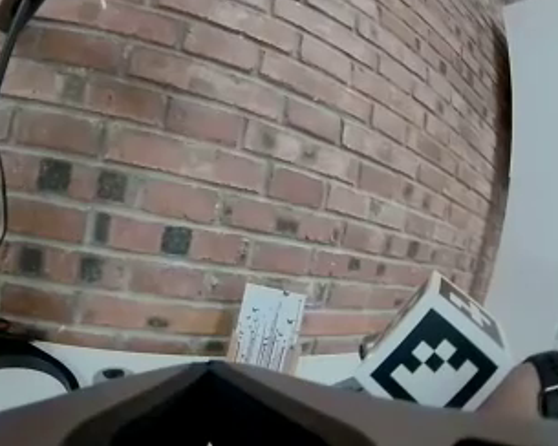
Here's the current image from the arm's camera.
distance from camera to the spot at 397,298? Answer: About 654 millimeters
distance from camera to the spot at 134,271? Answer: About 342 millimeters
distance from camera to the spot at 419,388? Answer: About 139 millimeters
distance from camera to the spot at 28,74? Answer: About 233 millimeters
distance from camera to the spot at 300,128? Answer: About 450 millimeters
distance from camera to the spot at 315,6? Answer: About 441 millimeters
